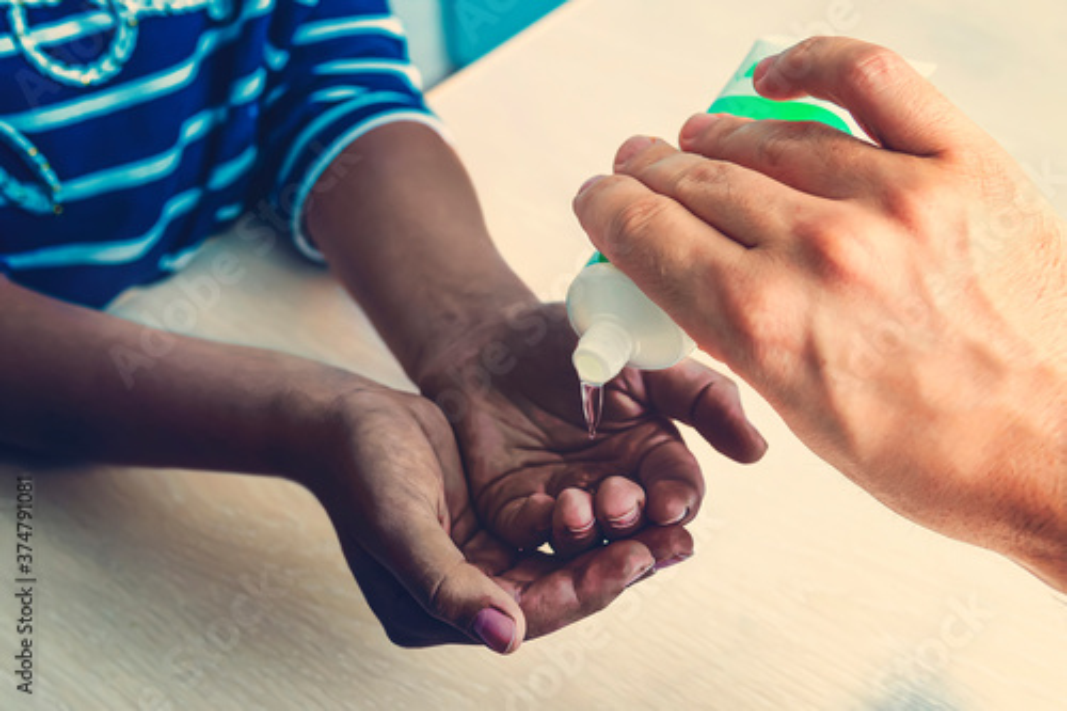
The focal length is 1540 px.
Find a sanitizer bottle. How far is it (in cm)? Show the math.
Pixel: (624, 302)
Opposite edges: (590, 430), (790, 41)
Size in the image = √((790 − 590)² + (430 − 41)²) = 437 px
Real size ≈ 13.5 cm
Depth = focal length × real size ÷ size in the image = 1540 × 13.5 ÷ 437 = 47.6 cm
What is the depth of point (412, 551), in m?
0.47
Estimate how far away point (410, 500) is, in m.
0.48
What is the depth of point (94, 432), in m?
0.55
